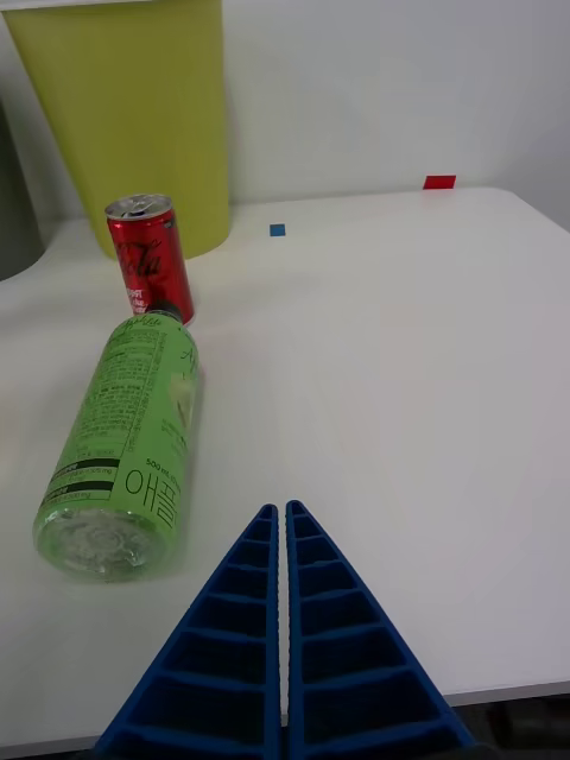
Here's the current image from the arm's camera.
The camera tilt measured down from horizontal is 40°.
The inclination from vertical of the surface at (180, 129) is 7°.
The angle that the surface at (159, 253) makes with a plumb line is 1°.
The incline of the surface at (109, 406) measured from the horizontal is 3°.
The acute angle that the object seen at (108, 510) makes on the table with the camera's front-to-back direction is 2°.
